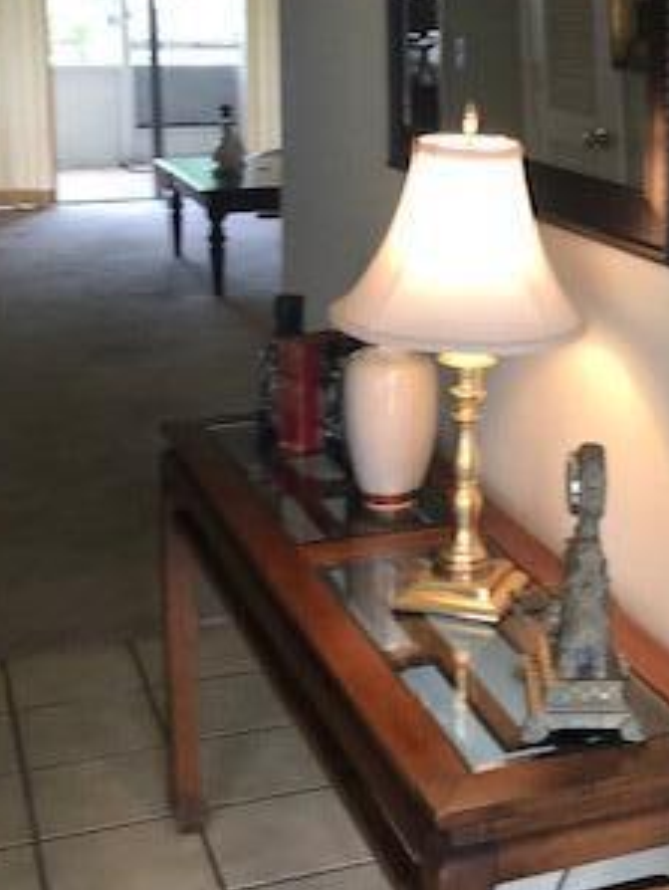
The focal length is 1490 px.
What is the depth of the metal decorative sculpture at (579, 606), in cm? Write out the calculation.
Endpoints: (579, 445), (587, 741)
Physical span: about 27.5 cm
Span in the image = sqrt((587 - 579)^2 + (741 - 445)^2) = 296 px
Depth = focal length * physical span / span in the image = 1490 * 27.5 / 296 = 138.4 cm
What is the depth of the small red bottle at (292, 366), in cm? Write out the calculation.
Endpoints: (293, 293), (297, 458)
Physical span: about 24.2 cm
Span in the image = sqrt((297 - 293)^2 + (458 - 293)^2) = 165 px
Depth = focal length * physical span / span in the image = 1490 * 24.2 / 165 = 218.5 cm
